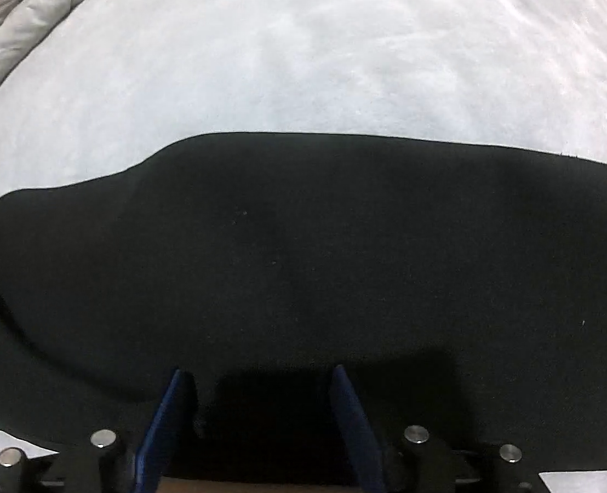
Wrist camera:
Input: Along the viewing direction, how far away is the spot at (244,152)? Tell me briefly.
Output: I'd say 14.7 centimetres.
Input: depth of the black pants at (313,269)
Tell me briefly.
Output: Roughly 12.3 centimetres from the viewpoint.
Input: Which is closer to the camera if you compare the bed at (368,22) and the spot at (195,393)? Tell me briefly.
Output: Should be the spot at (195,393).
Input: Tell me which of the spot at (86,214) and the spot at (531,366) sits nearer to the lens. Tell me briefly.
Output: That would be the spot at (531,366).
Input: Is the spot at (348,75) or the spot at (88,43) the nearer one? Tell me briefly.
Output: It's the spot at (348,75).
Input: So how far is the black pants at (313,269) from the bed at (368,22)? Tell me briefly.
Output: Somewhere around 17.3 centimetres.
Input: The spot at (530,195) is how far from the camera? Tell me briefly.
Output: Approximately 12.2 centimetres.
